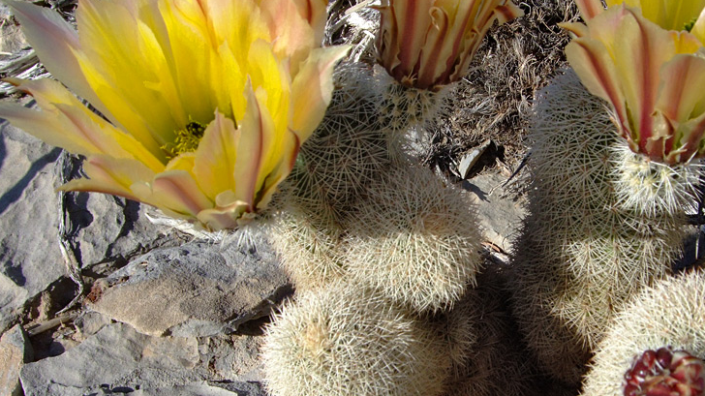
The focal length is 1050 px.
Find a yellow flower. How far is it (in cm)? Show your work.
Pixel: (177, 88)
Endpoints: (15, 82), (328, 101)
Apparent size = sqrt((328 - 15)^2 + (101 - 82)^2) = 314 px
Physical size: about 8.4 cm
Distance from the camera = focal length * physical size / apparent size = 1050 * 8.4 / 314 = 28.1 cm
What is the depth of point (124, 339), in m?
0.424
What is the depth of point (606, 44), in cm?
28.6
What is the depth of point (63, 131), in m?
0.270
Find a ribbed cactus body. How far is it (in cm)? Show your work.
Pixel: (589, 227)
Endpoints: (572, 380), (601, 104)
Apparent size = sqrt((601 - 572)^2 + (380 - 104)^2) = 278 px
Physical size: about 9.4 cm
Distance from the camera = focal length * physical size / apparent size = 1050 * 9.4 / 278 = 35.5 cm
